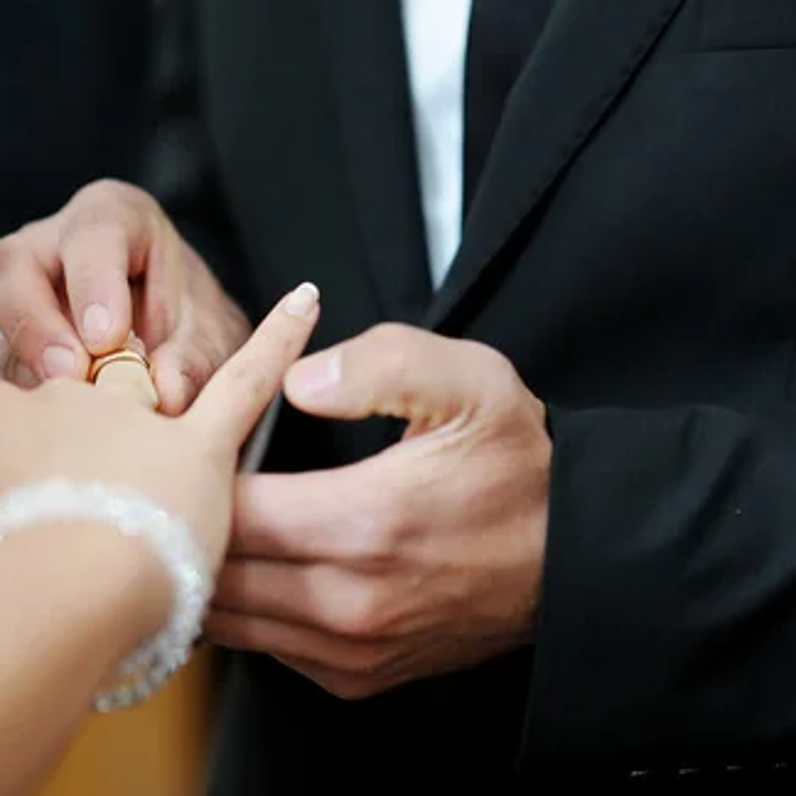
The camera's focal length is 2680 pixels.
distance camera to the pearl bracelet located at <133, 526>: 70 cm.
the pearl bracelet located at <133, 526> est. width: 6 cm.
